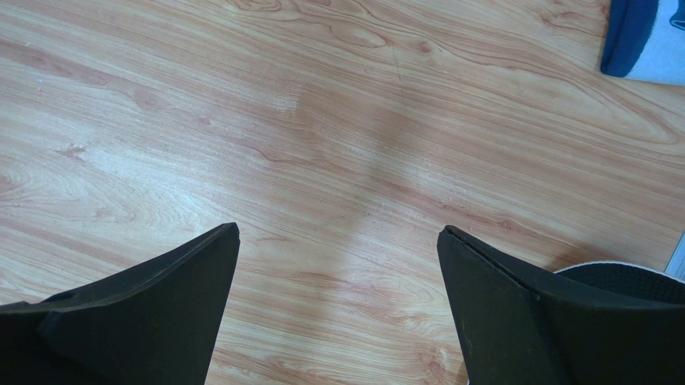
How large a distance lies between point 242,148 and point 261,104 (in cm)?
3.9

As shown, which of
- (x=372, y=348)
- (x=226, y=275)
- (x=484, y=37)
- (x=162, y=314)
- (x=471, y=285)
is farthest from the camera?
(x=372, y=348)

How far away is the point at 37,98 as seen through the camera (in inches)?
10.73

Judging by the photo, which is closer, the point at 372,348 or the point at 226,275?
the point at 226,275

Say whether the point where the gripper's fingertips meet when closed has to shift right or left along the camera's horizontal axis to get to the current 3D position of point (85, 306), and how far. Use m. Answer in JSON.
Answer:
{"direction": "left", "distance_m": 0.045}

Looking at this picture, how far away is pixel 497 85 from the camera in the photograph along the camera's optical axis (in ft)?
0.90

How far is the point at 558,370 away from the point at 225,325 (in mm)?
289

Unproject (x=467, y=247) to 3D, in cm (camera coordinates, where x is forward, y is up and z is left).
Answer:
(11.5, -1.9, -4.3)

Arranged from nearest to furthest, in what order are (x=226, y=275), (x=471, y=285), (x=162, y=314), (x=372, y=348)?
(x=162, y=314) < (x=471, y=285) < (x=226, y=275) < (x=372, y=348)

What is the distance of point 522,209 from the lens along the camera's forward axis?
289mm

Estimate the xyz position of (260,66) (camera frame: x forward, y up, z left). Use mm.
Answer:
(270, 98, 61)

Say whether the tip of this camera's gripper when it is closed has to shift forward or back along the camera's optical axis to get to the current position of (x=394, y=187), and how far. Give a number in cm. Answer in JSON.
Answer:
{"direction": "forward", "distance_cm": 13.6}

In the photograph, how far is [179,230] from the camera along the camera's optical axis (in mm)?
290

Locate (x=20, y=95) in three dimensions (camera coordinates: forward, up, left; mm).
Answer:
(272, 77, 253)

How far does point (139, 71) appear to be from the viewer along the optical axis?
27.0 cm

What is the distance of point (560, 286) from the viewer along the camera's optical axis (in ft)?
0.26

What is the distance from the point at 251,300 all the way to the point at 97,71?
22.4cm

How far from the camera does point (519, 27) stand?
0.875 feet

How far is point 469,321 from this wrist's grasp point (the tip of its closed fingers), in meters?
0.06

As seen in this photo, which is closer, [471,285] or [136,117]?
[471,285]

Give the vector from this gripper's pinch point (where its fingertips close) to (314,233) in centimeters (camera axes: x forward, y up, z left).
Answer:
(14.2, -1.9, 1.9)

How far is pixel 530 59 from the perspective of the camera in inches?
10.65

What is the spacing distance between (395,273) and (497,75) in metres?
0.18

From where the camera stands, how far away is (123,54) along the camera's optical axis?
268mm

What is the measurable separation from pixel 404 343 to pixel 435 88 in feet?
0.73

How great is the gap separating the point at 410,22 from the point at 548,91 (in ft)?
0.41

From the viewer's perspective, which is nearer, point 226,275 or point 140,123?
point 226,275
